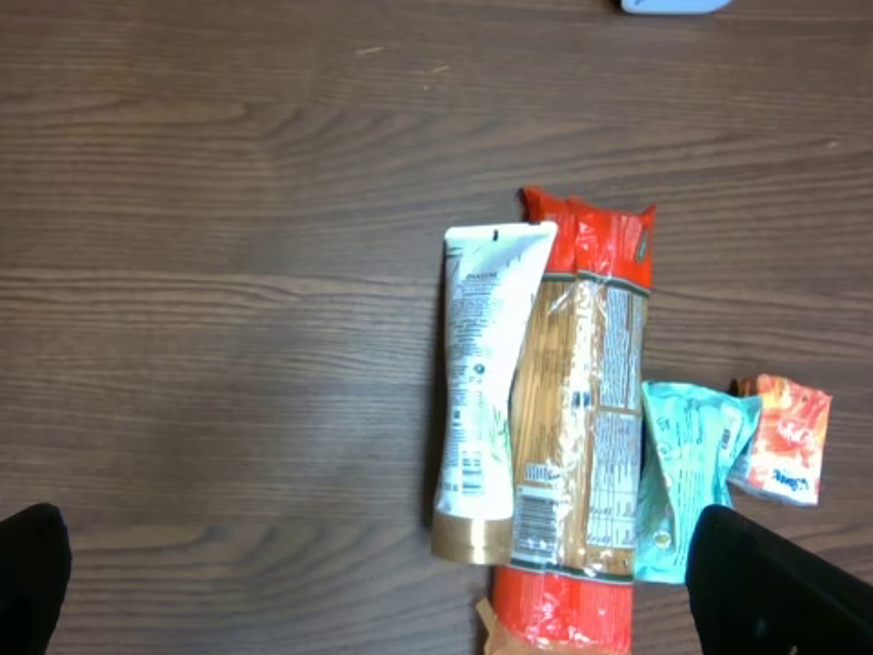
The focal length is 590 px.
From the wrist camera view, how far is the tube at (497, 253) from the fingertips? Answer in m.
0.305 m
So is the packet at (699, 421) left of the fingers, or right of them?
Right
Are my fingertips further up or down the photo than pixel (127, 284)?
Down
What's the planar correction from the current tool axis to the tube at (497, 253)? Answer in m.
Right by 0.082 m; down by 0.050 m
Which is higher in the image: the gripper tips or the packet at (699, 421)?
The packet at (699, 421)
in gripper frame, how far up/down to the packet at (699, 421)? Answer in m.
Down by 0.145 m
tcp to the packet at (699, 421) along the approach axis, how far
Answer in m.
0.241 m
